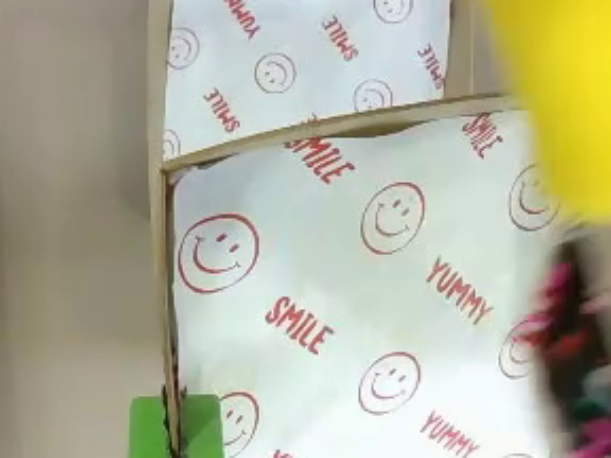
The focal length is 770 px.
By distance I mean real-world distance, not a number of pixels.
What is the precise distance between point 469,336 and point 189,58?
7.79 inches

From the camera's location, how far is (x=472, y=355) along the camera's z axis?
0.178 metres

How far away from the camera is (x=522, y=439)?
7.74 inches

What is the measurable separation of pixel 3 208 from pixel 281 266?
0.728 feet

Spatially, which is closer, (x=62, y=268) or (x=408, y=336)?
(x=408, y=336)

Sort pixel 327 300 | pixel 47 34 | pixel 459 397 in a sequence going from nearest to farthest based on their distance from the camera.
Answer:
pixel 327 300 < pixel 459 397 < pixel 47 34

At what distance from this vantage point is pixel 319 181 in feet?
0.487

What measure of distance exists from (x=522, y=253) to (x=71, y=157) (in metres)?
0.218

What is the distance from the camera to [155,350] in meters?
0.354

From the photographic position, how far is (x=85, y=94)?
0.320 m

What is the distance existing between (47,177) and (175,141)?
0.195 feet

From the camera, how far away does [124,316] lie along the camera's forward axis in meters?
0.347

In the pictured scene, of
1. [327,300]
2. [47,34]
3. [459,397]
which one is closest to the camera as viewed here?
[327,300]

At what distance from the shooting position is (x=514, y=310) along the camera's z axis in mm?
180

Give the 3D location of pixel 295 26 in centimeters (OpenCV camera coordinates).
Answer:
(-0.3, -8.8, 32.6)

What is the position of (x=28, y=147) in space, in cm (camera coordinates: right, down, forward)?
(-12.2, -3.6, 32.2)

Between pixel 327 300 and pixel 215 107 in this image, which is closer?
pixel 327 300

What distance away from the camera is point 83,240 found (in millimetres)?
336

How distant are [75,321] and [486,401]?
0.220 meters

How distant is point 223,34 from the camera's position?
1.058ft

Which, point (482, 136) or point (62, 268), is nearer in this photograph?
point (482, 136)

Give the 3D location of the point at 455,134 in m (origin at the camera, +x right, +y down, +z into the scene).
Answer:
(0.032, -0.020, 0.162)

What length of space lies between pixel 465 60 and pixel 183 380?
0.237m
